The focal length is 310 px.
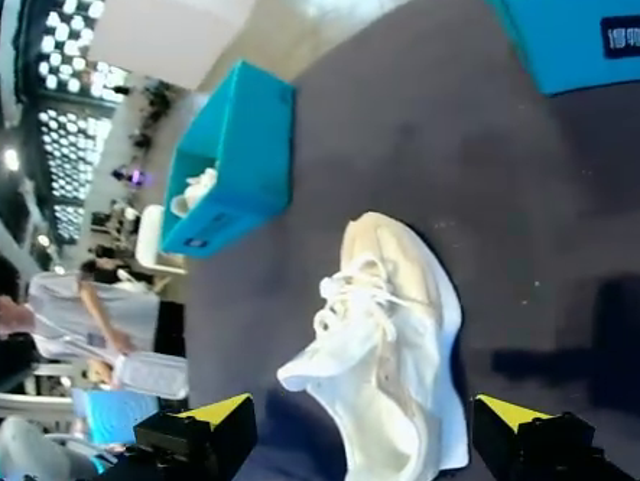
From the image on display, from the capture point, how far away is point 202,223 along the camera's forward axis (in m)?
0.548

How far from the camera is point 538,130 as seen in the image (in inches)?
9.28

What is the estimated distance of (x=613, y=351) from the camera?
0.148 metres

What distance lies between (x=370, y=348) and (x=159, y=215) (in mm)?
2161

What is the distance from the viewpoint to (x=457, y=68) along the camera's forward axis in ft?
1.052

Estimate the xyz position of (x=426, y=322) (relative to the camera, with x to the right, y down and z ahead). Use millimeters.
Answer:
(91, 69, 240)

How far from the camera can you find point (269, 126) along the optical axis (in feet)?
1.727

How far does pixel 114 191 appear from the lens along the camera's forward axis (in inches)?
220.90

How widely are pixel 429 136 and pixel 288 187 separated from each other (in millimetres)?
266

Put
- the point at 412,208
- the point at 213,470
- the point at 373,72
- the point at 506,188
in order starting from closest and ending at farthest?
the point at 213,470, the point at 506,188, the point at 412,208, the point at 373,72

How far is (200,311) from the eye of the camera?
768 millimetres

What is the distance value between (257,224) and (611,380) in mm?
582

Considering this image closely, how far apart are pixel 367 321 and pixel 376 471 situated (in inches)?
5.22

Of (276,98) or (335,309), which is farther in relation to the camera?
(276,98)

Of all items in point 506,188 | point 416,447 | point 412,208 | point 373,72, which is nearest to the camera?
point 416,447

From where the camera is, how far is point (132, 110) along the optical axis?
551.3 centimetres

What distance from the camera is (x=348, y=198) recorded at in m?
0.413

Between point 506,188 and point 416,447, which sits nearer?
point 416,447

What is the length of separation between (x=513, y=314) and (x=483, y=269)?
0.053 metres

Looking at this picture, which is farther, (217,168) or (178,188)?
(178,188)

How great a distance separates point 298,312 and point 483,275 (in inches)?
10.99

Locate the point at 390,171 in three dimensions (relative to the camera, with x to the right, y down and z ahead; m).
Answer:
(0.086, -0.089, 0.368)

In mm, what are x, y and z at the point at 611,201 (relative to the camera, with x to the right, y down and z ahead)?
(248, -49, 172)
